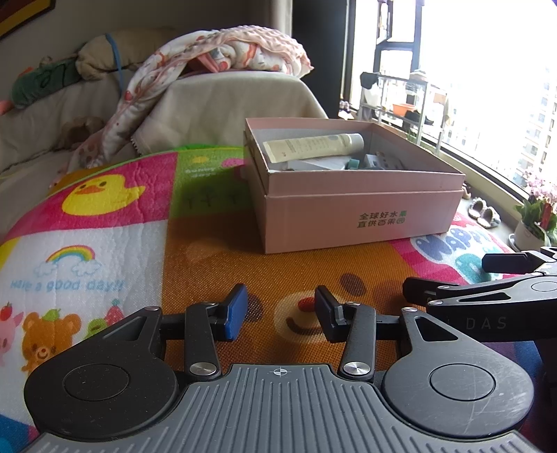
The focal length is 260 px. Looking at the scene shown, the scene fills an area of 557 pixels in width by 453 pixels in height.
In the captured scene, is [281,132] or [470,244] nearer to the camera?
[470,244]

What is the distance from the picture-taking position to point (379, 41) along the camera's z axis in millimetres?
2249

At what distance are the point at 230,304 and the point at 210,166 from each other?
0.283 metres

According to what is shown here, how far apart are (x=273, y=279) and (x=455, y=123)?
2.510 metres

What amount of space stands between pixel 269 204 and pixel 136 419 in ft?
0.504

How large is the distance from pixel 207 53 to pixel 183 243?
0.379 metres

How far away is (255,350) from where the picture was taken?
0.136m

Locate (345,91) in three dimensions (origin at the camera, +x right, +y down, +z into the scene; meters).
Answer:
(0.963, -2.019, 3.337)

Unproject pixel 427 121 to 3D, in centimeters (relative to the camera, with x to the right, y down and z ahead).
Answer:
(122.7, -90.2, 177.0)

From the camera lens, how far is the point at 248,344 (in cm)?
13.9

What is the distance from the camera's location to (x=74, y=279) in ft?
0.524

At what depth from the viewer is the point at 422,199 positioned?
0.205 metres

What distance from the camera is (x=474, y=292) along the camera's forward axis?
0.116 metres

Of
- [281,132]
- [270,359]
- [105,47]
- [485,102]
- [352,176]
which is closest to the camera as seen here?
[270,359]

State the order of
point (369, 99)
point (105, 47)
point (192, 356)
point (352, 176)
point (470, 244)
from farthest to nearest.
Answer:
point (369, 99)
point (105, 47)
point (470, 244)
point (352, 176)
point (192, 356)

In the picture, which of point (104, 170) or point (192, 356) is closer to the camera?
point (192, 356)

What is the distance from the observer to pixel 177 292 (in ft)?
0.548

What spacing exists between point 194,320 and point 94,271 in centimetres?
14.9

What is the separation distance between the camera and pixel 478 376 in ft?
0.149

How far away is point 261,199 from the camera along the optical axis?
198 mm

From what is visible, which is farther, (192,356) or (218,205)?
(218,205)

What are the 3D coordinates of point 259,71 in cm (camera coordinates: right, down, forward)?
(-4.1, -33.0, 47.0)

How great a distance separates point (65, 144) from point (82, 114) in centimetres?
17.0
